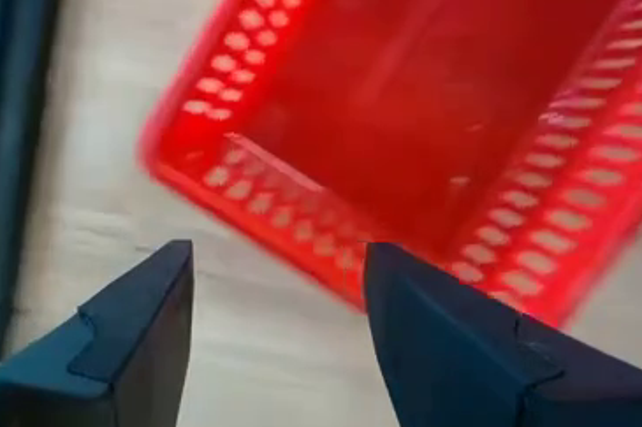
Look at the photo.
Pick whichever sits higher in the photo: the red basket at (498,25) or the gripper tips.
the red basket at (498,25)
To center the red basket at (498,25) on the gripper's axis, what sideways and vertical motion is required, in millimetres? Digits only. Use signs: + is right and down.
(75, -37)
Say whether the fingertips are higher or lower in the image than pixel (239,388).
higher
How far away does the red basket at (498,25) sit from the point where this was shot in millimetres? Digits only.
186
